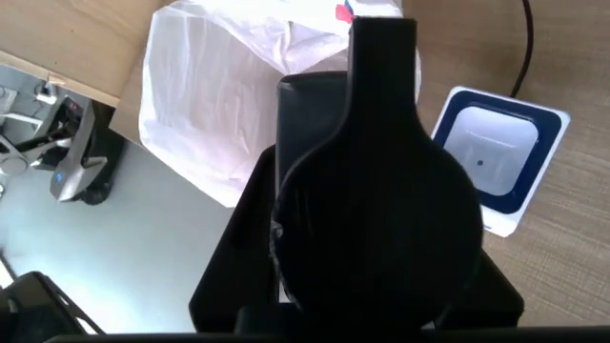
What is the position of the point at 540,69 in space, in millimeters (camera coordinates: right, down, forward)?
(237, -102, 311)

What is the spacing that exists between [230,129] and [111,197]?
1.725 meters

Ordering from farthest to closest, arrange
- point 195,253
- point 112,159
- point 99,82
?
1. point 112,159
2. point 195,253
3. point 99,82

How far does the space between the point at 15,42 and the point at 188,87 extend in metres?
0.351

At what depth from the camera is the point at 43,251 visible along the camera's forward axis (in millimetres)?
1971

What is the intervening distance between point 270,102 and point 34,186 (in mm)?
2610

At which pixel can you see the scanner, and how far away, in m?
(496, 156), 0.273 m

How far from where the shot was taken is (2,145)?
1.423 m

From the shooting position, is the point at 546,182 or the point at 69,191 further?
the point at 69,191

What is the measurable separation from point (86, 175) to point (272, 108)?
1651 millimetres

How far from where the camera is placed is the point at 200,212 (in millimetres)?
1490

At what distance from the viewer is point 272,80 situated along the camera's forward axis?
1.438 feet

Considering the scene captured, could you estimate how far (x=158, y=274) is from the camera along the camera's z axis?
1490 mm

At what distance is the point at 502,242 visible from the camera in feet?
0.973

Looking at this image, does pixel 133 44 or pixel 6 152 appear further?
pixel 6 152

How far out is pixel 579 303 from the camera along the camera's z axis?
10.41 inches

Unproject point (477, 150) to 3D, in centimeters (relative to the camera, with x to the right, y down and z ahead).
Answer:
(15.4, -1.9, 27.9)

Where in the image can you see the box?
(310, 113)

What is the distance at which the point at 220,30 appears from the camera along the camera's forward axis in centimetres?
40.1
